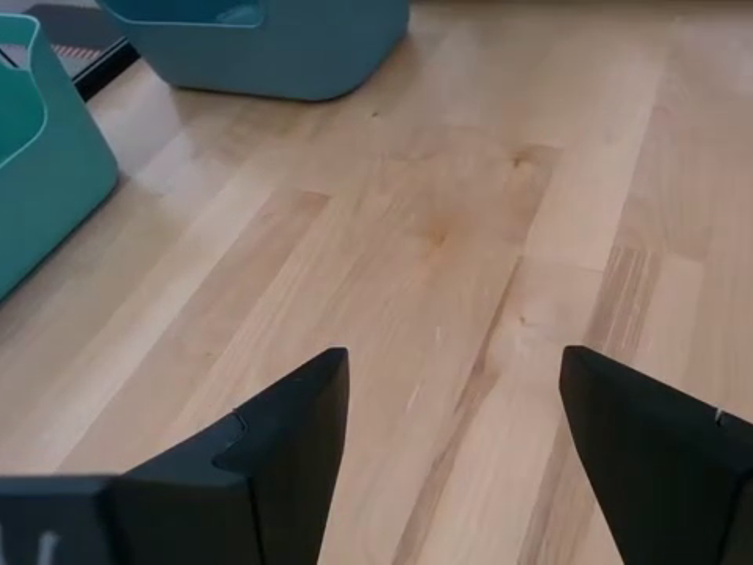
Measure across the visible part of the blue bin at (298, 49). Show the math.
Real size ≈ 23.3 cm
Edges: (138, 50), (389, 50)
Size in pixels = 389 − 138 = 251 px
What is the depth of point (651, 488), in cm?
7.3
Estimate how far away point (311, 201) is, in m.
0.361
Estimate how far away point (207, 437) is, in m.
0.068
